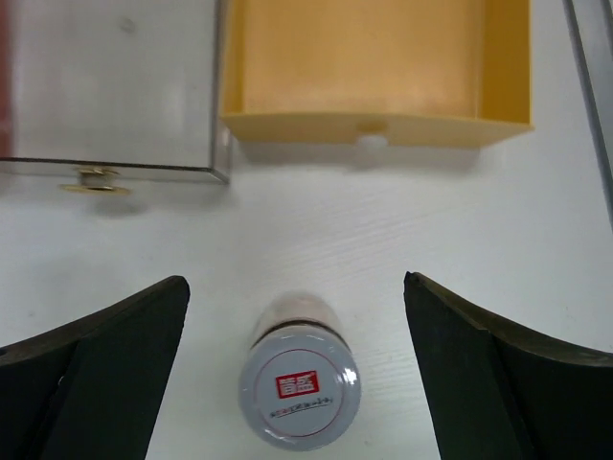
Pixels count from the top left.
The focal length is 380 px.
Is the spot at pixel (95, 166) further away from the camera than the spot at pixel (484, 60)?

no

Along the viewing direction, how far away is the spot at pixel (292, 360)?

186mm

What's farther from the viewpoint: the spot at pixel (486, 356) or the spot at pixel (79, 73)?

the spot at pixel (79, 73)

100mm — is the spot at pixel (260, 326) closer than that to the camera?

no

